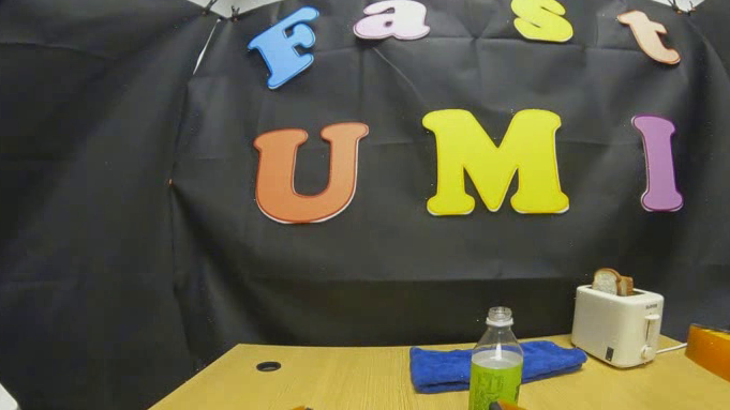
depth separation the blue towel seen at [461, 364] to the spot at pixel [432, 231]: 20 centimeters
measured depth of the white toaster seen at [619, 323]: 45 centimeters
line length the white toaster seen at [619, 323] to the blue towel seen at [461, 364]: 31 centimeters
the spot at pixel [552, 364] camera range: 46 centimeters
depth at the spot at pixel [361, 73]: 84 centimeters
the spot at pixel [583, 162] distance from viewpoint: 69 centimeters
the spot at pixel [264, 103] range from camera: 87 centimeters
